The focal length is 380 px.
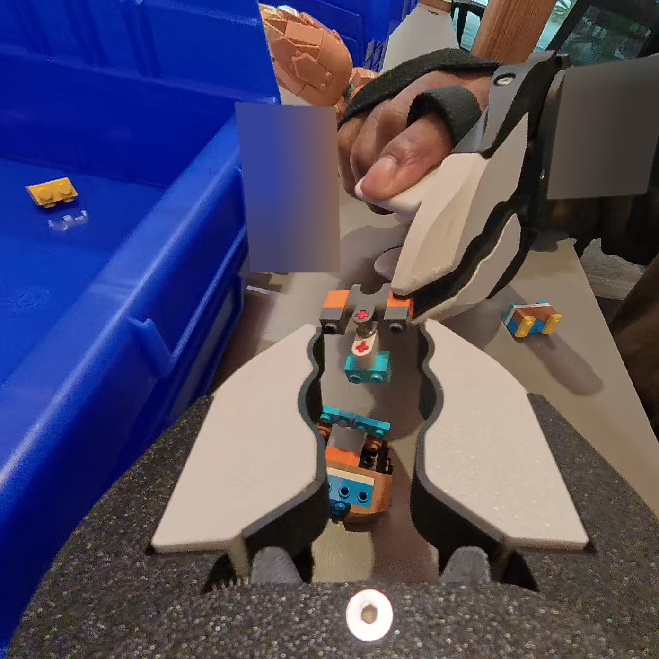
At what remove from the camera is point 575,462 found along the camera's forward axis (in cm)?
6.9

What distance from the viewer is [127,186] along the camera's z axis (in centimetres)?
22.2

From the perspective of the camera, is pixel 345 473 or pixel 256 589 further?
pixel 345 473

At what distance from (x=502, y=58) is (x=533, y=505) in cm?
168.8

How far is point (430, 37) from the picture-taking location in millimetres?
1031

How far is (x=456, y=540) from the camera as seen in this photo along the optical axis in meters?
0.07

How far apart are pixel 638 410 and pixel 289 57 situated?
34.8cm

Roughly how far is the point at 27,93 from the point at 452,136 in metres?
0.20

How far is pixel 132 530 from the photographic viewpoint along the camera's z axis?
0.217 feet

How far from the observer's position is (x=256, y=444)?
81 mm

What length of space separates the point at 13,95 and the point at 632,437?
379mm

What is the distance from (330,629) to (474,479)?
0.118 feet

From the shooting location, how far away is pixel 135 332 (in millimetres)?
97

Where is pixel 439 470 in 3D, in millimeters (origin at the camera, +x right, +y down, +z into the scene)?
(22, 28, 70)

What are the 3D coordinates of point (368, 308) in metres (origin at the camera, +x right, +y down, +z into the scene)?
(0.015, -0.007, 0.134)

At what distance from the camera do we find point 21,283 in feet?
0.56

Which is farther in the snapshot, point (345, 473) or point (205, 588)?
point (345, 473)

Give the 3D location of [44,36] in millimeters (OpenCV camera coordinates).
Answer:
(-118, -122, 186)

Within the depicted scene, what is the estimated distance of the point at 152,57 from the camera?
18.4 centimetres

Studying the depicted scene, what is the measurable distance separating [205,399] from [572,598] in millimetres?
83
